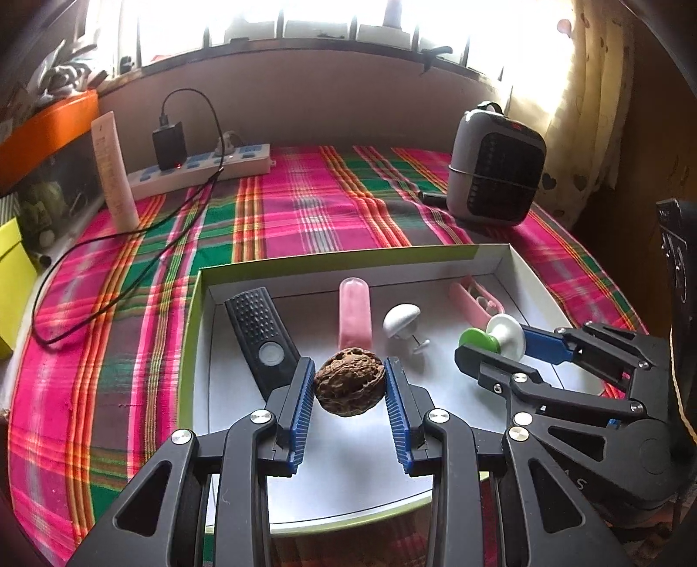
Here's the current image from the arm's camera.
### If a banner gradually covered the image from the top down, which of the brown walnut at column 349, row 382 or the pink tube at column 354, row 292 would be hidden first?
The pink tube

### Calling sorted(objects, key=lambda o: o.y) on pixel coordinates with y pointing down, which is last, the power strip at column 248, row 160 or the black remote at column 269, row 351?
The black remote

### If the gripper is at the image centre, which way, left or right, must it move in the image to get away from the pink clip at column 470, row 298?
Left

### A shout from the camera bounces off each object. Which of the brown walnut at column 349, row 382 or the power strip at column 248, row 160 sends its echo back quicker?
The brown walnut

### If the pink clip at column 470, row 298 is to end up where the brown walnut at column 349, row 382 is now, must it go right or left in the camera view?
Left

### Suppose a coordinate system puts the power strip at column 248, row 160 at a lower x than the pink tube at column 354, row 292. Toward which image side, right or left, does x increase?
Right

